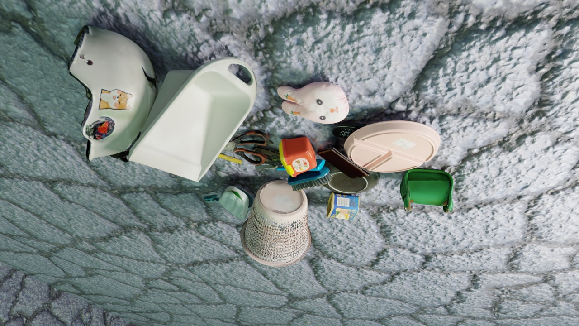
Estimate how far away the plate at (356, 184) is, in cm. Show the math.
Edges: (325, 165), (379, 175)
Real size parallel to the image plane ≈ 15.6 cm
Size in pixels = √((379 - 325)² + (175 - 165)²) = 55 px
Focal length ≈ 420 px
Depth = focal length × real size / size in pixels = 420 × 15.6 / 55 = 119.1 cm
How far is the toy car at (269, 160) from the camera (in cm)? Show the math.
Edges: (255, 166), (282, 166)
Real size parallel to the image plane ≈ 7.2 cm
Size in pixels = 282 - 255 = 27 px
Depth = focal length × real size / size in pixels = 420 × 7.2 / 27 = 112.0 cm
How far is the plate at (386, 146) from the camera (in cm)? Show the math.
Edges: (343, 146), (439, 146)
Real size parallel to the image plane ≈ 23.5 cm
Size in pixels = 439 - 343 = 96 px
Depth = focal length × real size / size in pixels = 420 × 23.5 / 96 = 102.8 cm
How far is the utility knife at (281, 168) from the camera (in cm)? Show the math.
Edges: (256, 169), (324, 164)
Real size parallel to the image plane ≈ 18.9 cm
Size in pixels = √((324 - 256)² + (169 - 164)²) = 68 px
Depth = focal length × real size / size in pixels = 420 × 18.9 / 68 = 116.7 cm
